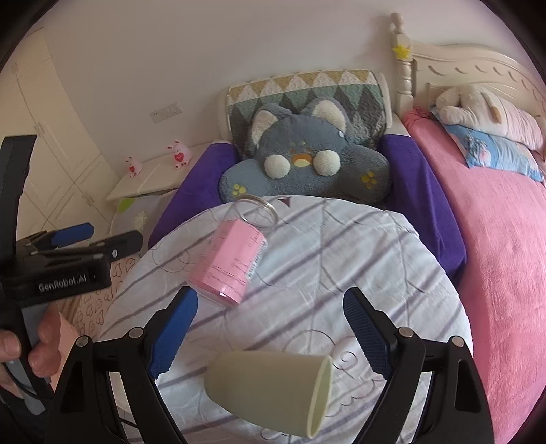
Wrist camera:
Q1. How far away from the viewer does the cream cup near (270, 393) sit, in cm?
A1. 12.3 centimeters or so.

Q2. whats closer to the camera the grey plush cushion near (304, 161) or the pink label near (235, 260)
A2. The nearer one is the pink label.

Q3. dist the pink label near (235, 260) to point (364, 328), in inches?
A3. I get 6.6 inches.

